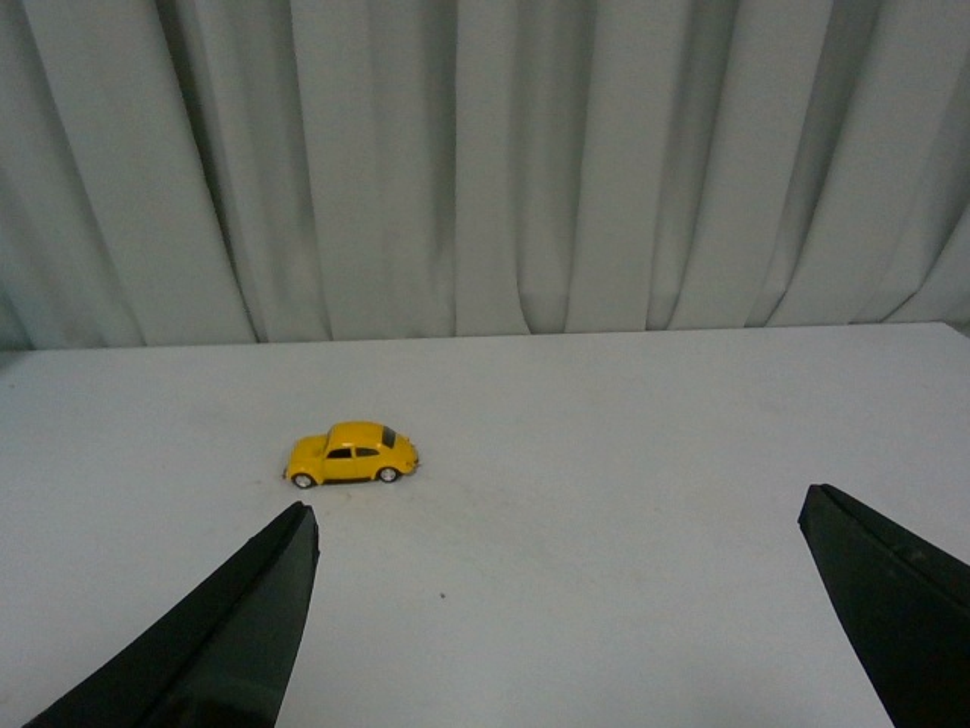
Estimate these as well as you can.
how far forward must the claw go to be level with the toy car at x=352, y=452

11.6 in

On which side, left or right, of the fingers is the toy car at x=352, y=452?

left

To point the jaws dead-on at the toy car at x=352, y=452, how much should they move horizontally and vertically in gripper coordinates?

left by 4.4 in, then down by 8.5 in

